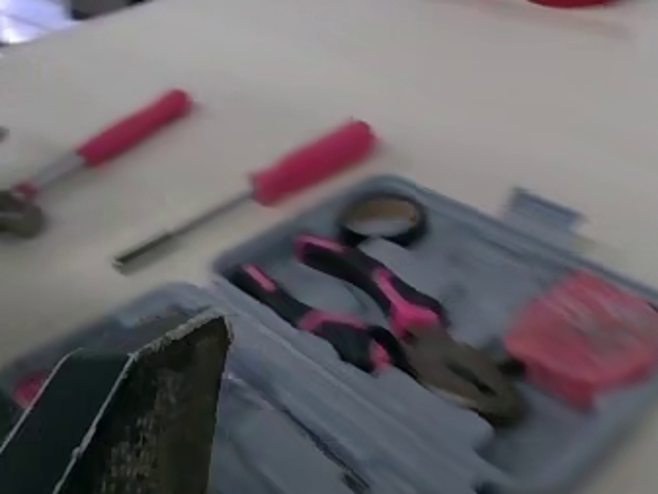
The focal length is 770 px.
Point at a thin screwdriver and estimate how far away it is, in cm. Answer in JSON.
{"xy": [340, 149], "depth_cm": 44.1}
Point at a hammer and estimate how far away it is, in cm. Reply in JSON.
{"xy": [10, 211], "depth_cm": 42.7}
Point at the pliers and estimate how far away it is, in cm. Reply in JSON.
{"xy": [418, 344], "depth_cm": 29.8}
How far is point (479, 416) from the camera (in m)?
0.27
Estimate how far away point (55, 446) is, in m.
0.06
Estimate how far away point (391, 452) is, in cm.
25.8
